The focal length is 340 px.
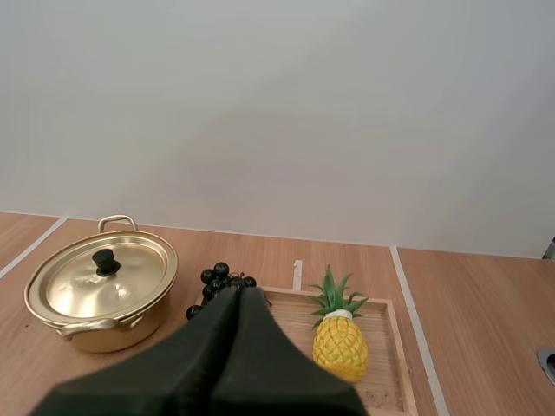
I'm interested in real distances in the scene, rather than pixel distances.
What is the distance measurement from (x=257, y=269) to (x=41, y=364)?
29.3cm

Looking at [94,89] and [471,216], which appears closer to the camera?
[94,89]

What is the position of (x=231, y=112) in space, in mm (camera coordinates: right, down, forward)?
(-72, -145, 490)

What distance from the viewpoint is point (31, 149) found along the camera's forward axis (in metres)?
0.559

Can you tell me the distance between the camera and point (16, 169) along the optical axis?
585 millimetres

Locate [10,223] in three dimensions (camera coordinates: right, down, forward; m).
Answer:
(-0.499, 0.022, 0.613)

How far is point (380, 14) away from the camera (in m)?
0.404

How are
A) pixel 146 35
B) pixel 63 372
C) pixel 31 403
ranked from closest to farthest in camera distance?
pixel 31 403 < pixel 63 372 < pixel 146 35

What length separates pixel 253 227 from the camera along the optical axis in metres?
0.600

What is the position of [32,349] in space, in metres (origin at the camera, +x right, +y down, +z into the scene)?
(-0.298, 0.166, 0.398)

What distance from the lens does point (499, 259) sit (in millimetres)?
568

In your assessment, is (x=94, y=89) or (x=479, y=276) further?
(x=479, y=276)

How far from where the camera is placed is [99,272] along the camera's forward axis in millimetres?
402

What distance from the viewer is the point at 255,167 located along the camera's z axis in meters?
0.537

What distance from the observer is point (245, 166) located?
0.538 m

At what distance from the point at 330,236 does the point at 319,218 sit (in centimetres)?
4.1

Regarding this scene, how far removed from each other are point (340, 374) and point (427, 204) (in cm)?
32.1

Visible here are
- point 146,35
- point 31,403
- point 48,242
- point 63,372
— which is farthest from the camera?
point 48,242

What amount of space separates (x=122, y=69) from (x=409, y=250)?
53.3 cm

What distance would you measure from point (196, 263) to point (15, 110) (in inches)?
14.67

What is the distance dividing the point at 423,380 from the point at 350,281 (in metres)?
0.169

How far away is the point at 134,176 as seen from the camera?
568 mm
